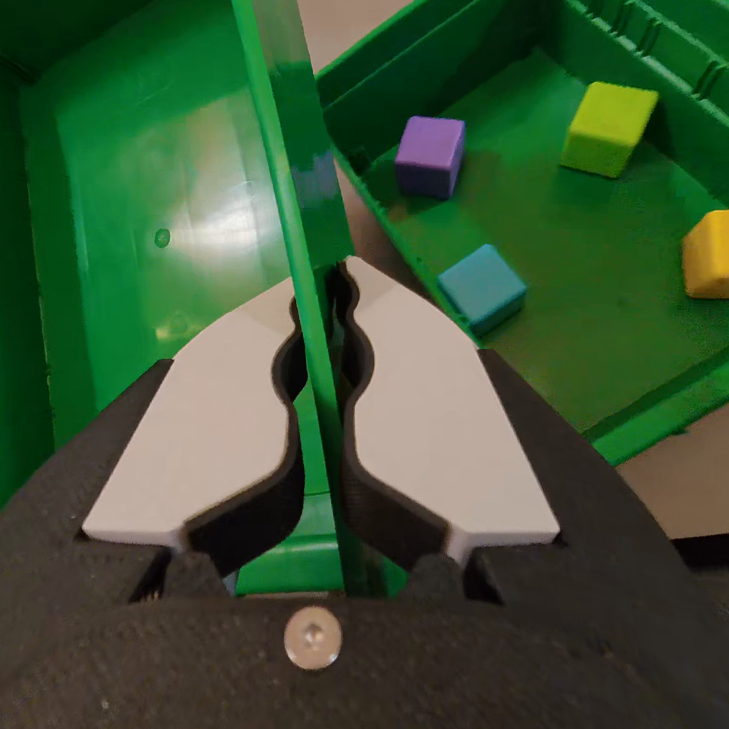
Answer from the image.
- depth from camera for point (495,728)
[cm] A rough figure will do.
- ~5 centimeters
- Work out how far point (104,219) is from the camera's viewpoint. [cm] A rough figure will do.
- ~23 centimeters
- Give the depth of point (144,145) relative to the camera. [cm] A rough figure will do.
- ~22 centimeters
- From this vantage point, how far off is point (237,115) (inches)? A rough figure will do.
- ~8 inches
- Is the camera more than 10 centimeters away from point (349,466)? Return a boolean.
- False
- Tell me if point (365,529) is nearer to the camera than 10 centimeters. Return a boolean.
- True
